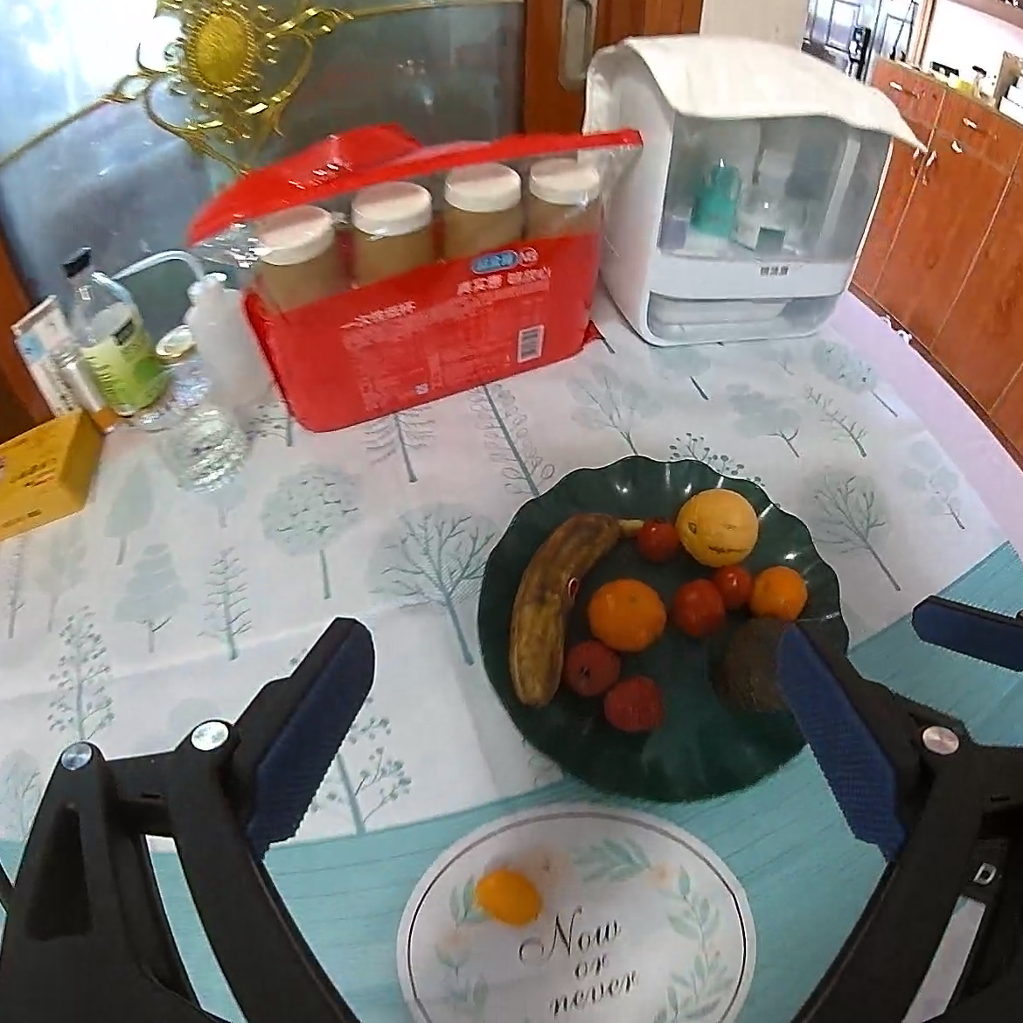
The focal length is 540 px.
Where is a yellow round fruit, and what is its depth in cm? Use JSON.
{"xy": [717, 528], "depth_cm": 33.5}
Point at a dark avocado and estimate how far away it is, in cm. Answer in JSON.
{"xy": [753, 665], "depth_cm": 27.2}
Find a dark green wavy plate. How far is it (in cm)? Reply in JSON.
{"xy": [821, 587], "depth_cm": 33.8}
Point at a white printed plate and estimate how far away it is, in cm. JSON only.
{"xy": [661, 928], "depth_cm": 22.2}
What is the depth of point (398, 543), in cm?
37.2
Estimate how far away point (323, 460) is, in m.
0.416
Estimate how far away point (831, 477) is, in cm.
43.0
